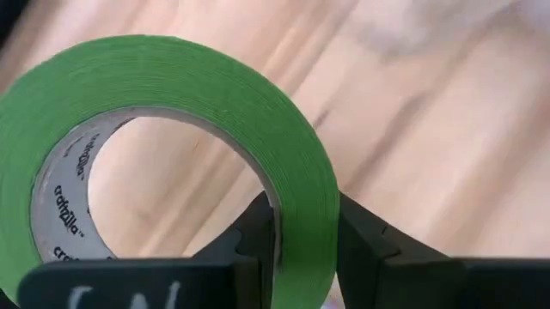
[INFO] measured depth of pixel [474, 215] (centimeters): 17
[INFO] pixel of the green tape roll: [172, 154]
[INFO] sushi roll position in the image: sushi roll not visible
